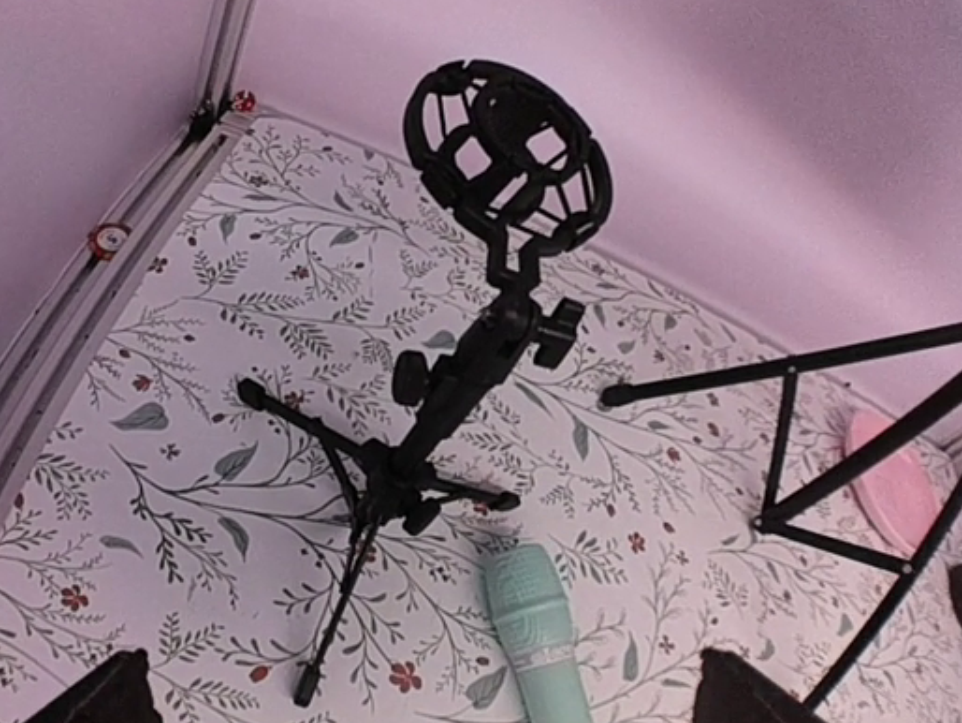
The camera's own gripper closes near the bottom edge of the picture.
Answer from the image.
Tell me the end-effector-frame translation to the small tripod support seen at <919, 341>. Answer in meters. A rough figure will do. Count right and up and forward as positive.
0.33, -0.04, 0.25

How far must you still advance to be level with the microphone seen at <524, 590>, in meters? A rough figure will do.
0.20

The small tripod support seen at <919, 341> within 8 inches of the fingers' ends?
nope

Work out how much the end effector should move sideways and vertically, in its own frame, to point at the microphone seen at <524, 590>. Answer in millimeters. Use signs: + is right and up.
58, -175

